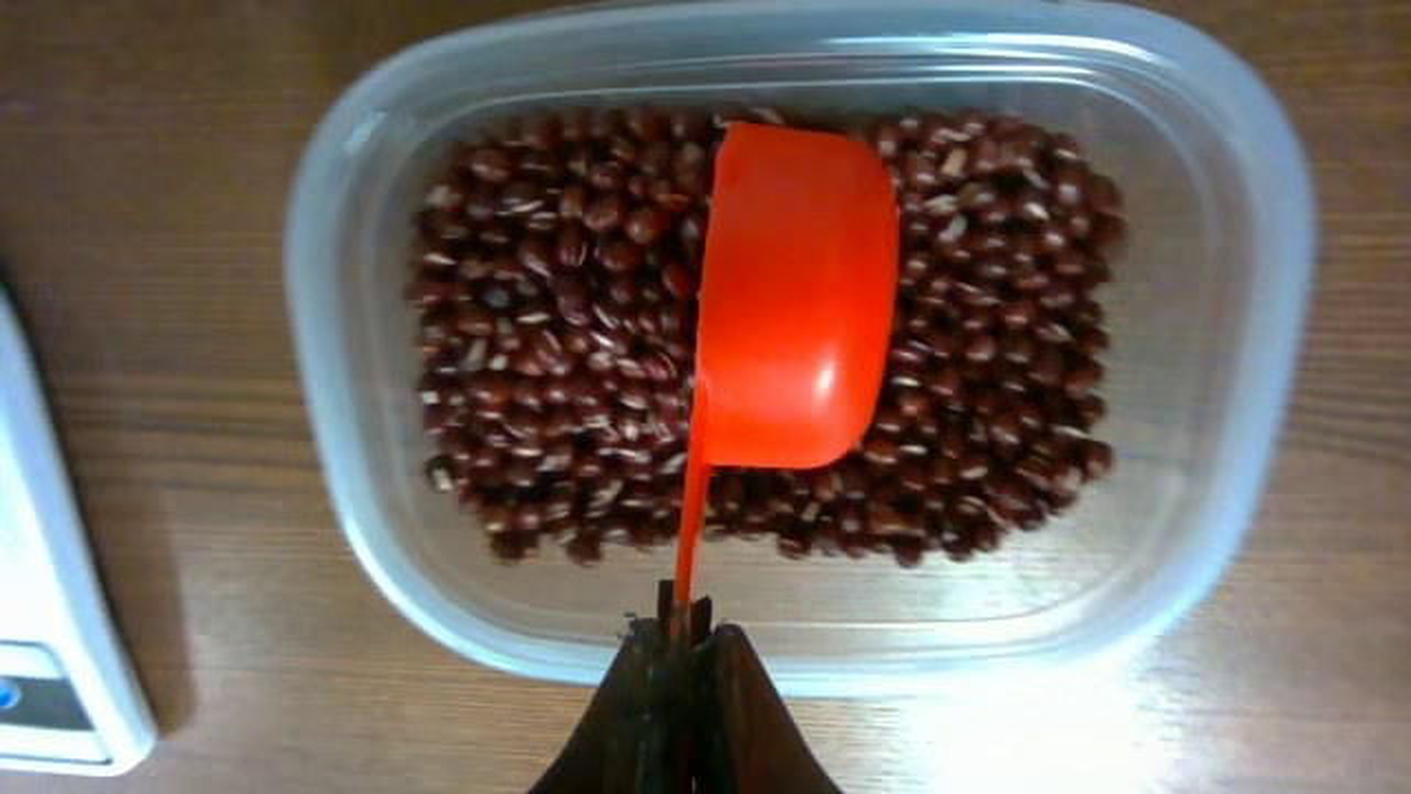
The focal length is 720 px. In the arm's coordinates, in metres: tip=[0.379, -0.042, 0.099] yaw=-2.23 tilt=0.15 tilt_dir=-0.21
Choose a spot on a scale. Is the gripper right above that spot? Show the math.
Scale: pixel (76, 717)
Going straight down, the gripper lands at: (721, 468)
Error right in the picture ≈ -0.208 m
Error up in the picture ≈ -0.107 m
Picture right, in the arm's axes = (cos(yaw), sin(yaw)) = (cos(-2.23), sin(-2.23)) = (-0.612, -0.790)
Picture up, in the arm's axes = (-sin(yaw), cos(yaw)) = (0.790, -0.612)
Move = error right · picture right + error up · picture up = -0.208 · (-0.612, -0.790) + (-0.107) · (0.790, -0.612) = (0.043, 0.230) m
Target = tip + move = (0.379, -0.042) + (0.043, 0.230) = (0.422, 0.188) m
Distance to move = √(0.043² + 0.230²) = 0.234 m
Lined up (within 0.02 m)? 0.234 ≥ 0.02, so no
